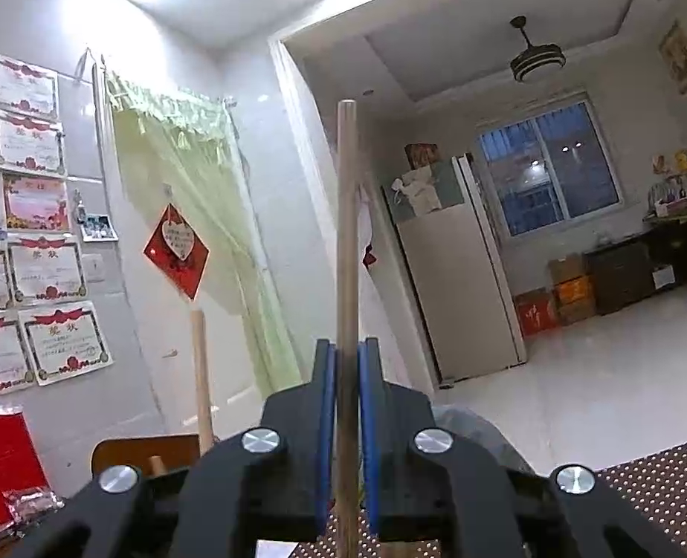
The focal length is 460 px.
**Question:** Would you say point [525, 258] lies more than 8 m from where the camera is?
**Answer:** no

**Question:** Estimate how far from the lens point [259, 137] is. Use m.
**Answer:** 2.32 m.

**Question:** Find the difference in distance from the camera, point [545, 147] versus point [479, 388]. Use m.
**Answer:** by 1.04 m

**Question:** what is distance of point [302, 152] to the camera
Use m.
**Answer:** About 2.25 m.

**Question:** How far is point [171, 455] from me, looking through this camera, in m?
**Answer:** Its depth is about 0.86 m.

